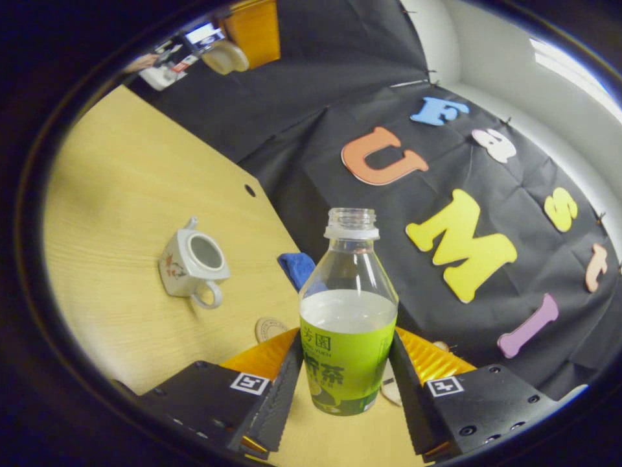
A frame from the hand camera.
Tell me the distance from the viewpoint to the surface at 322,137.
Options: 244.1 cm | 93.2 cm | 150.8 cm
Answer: 93.2 cm
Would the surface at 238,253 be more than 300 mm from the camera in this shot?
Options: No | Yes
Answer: Yes
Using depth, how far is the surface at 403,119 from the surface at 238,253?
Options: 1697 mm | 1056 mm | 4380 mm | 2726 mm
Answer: 1056 mm
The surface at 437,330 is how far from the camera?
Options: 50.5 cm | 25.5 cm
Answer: 50.5 cm
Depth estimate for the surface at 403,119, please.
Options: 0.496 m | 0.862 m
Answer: 0.862 m
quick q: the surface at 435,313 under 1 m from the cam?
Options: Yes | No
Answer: Yes
